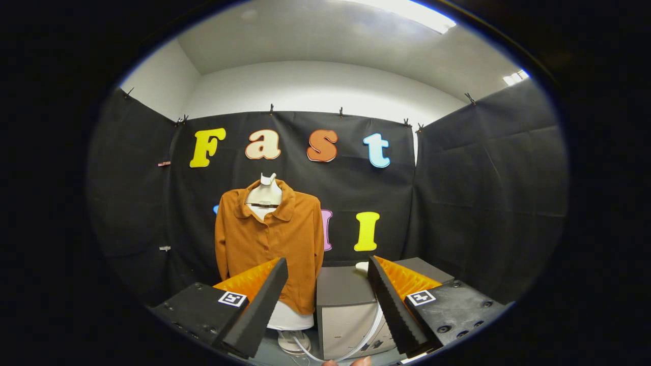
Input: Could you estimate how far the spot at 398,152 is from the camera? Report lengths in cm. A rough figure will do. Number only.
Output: 114
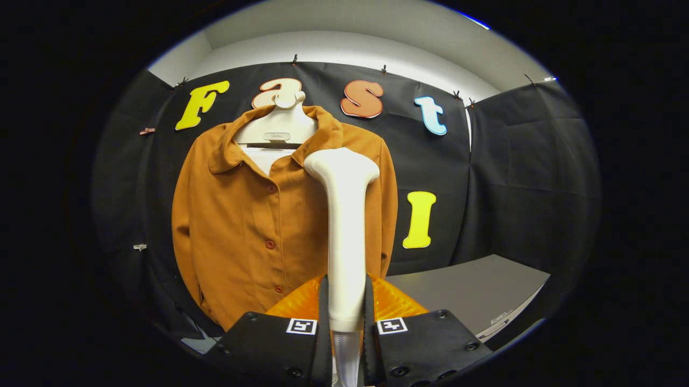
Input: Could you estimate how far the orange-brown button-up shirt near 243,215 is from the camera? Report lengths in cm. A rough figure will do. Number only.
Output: 25
